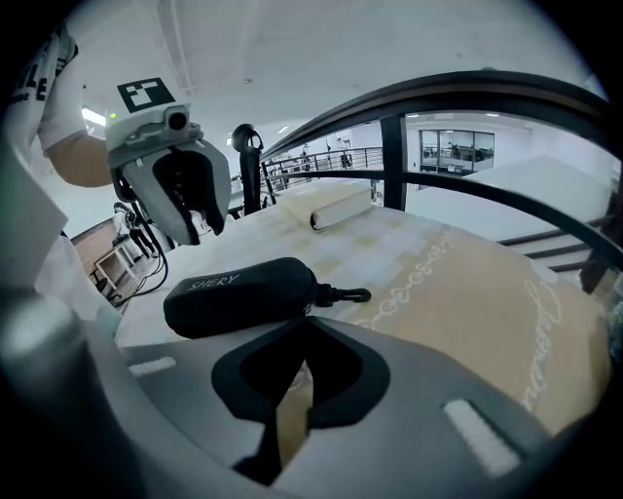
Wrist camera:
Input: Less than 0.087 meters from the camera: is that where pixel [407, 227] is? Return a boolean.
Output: false
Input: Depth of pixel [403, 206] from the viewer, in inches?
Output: 15.2 inches.
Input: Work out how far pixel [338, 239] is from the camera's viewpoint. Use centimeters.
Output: It's roughly 22.9 centimeters from the lens.
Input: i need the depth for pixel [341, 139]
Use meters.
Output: I'd say 4.542 meters.
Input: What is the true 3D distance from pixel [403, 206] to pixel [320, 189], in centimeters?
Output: Best guess: 25.5 centimeters.
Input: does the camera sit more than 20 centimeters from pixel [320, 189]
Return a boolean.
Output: true
